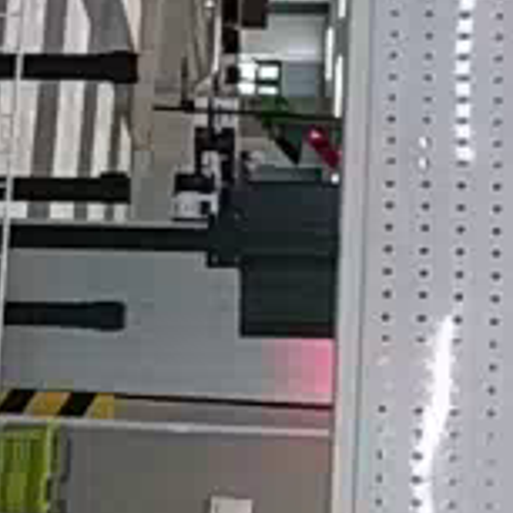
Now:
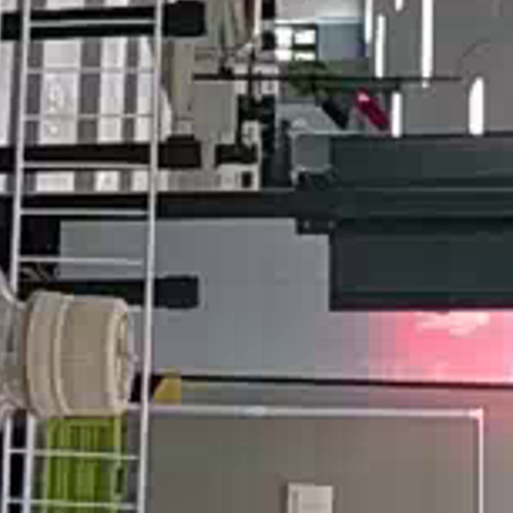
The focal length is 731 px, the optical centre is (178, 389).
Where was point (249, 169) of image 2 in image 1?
[208, 198]
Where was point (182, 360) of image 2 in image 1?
[116, 380]
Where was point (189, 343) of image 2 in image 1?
[123, 364]
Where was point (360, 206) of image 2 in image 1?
[261, 243]
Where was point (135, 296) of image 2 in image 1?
[70, 319]
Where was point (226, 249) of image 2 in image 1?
[152, 278]
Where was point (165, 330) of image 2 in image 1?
[98, 350]
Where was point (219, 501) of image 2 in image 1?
[146, 512]
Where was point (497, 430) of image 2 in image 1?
hidden
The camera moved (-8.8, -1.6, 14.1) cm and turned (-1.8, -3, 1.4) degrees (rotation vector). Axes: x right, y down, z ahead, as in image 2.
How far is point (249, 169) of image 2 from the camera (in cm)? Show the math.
Same point in image 1: (208, 198)
Lens distortion: small
Without the rotation = (208, 198) rotated by (1.8, 3, -1.4) degrees = (242, 171)
Shift in x = 242 - 249 = -7 px, too small to triangulate
Estimated depth ≈ 850.2 cm
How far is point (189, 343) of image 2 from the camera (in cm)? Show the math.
Same point in image 1: (123, 364)
Lens distortion: small
Without the rotation = (123, 364) rotated by (1.8, 3, -1.4) degrees = (160, 342)
Shift in x = 160 - 189 = -29 px
Pixels from centre = 160 - 178 = -18 px
Depth = (focal length · move right - pixels from centre · move ahead) / shift = (731 · (-8.8) - (-18) · 14.1) / (-29) = (-6432.8 - (-253.8)) / (-29) = -6179 / (-29) = 213.1 cm
